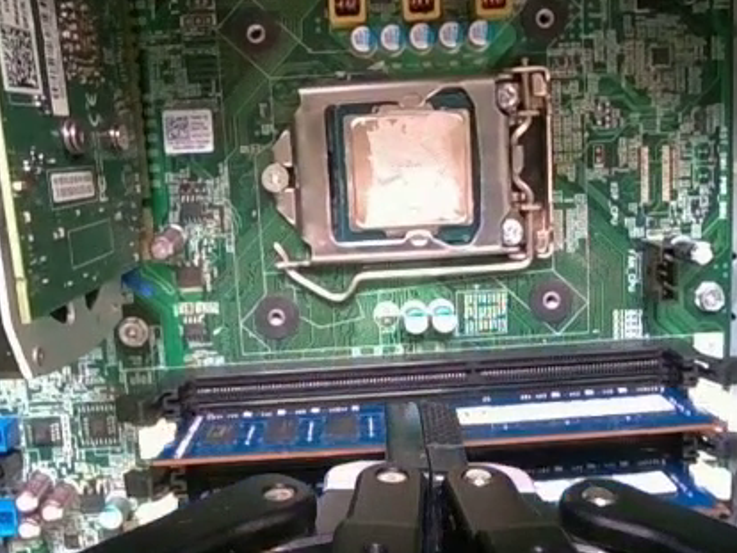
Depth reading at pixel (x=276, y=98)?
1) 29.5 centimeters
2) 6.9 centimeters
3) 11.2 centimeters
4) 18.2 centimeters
4) 18.2 centimeters
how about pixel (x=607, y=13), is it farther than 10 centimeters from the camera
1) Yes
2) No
1) Yes
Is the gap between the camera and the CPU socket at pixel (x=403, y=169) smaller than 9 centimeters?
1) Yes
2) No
2) No
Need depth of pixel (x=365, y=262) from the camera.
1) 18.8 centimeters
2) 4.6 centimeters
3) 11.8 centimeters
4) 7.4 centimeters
1) 18.8 centimeters
